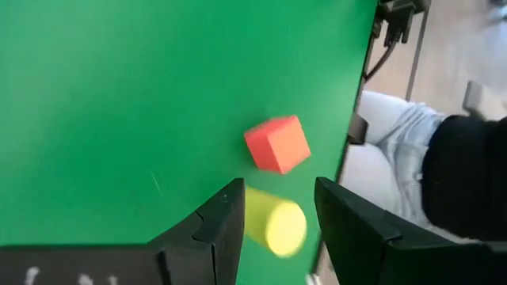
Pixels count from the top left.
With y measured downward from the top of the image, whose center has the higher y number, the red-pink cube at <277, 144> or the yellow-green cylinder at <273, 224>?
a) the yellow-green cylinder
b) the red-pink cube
a
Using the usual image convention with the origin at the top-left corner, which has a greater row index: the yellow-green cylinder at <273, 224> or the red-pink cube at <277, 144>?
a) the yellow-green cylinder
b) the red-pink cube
a
